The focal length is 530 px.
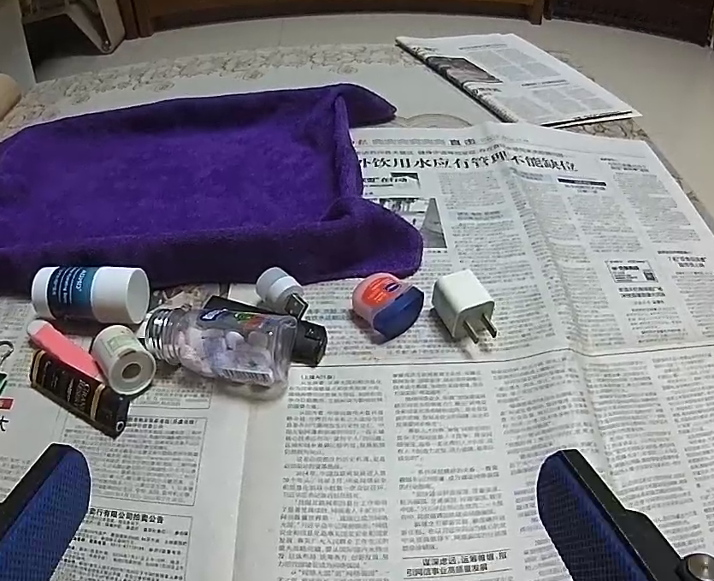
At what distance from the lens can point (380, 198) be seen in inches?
16.03

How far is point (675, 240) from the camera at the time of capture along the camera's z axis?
1.251 ft

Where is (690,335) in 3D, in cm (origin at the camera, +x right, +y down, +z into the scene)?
(23.1, 3.0, 31.1)

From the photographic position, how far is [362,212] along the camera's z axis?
0.331 m

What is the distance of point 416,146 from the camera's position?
462mm

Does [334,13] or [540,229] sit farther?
[334,13]

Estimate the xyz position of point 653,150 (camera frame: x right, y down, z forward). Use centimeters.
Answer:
(31.5, -14.7, 48.0)

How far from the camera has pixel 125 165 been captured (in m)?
0.441

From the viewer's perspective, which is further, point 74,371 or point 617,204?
point 617,204

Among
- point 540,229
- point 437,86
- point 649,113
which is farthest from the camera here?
point 649,113

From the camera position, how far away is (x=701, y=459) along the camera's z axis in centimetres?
24.8

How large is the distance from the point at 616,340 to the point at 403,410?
0.149 meters

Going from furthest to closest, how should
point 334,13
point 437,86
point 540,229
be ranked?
point 334,13 > point 437,86 > point 540,229

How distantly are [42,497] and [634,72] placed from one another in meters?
2.190

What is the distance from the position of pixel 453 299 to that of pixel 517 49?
0.518m

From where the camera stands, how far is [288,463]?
0.837 feet

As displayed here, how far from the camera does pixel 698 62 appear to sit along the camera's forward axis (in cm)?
194.8

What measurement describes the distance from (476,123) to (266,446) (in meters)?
0.380

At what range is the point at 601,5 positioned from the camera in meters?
2.034

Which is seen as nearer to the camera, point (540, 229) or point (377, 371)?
point (377, 371)

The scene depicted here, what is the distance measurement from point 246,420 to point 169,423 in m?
0.044

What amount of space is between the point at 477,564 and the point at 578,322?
0.170 metres

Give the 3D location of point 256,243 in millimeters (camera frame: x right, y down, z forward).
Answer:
(-62, -29, 323)
